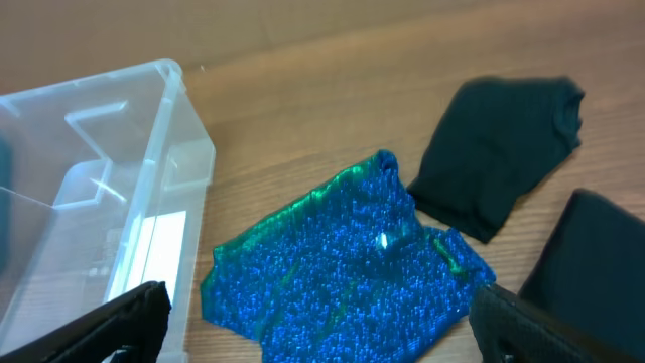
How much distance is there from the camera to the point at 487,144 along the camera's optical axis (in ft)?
1.17

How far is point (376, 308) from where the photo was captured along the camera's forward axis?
299 millimetres

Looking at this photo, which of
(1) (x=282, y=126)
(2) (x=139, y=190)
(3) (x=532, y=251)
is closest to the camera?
(2) (x=139, y=190)

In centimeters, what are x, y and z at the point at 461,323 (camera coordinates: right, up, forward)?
(13.0, -13.1, 29.7)

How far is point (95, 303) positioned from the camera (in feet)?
1.24

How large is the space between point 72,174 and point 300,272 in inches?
16.18

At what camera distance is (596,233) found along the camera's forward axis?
11.63 inches

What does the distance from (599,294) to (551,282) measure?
34 mm

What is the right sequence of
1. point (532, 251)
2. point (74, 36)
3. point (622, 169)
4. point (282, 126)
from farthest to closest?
point (74, 36)
point (282, 126)
point (622, 169)
point (532, 251)

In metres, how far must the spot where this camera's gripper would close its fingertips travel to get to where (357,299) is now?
0.23

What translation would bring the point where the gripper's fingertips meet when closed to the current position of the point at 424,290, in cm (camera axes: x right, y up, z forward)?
(9.7, -6.7, 20.4)

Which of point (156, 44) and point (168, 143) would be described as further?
point (156, 44)

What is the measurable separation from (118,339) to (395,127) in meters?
0.40

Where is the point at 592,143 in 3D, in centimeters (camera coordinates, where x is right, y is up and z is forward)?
(30.8, 4.1, 36.6)

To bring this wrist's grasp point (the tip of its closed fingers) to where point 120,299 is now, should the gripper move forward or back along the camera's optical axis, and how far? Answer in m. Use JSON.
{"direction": "back", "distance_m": 0.017}

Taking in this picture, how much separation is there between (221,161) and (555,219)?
40.6 cm

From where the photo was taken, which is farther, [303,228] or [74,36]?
[74,36]

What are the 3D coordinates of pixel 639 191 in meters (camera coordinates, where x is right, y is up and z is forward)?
(0.324, -0.011, 0.328)

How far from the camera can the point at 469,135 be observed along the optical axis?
0.37 metres

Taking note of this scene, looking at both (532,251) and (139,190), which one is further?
(532,251)

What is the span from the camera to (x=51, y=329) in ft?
1.22

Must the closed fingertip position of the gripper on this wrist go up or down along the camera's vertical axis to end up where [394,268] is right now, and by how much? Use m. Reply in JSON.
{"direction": "down", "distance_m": 0.050}

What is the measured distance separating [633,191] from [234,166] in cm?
45.4

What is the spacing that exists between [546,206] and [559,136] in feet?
0.25

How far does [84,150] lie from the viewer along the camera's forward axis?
47.6 centimetres

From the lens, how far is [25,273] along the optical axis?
16.67 inches

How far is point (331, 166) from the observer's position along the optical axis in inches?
16.52
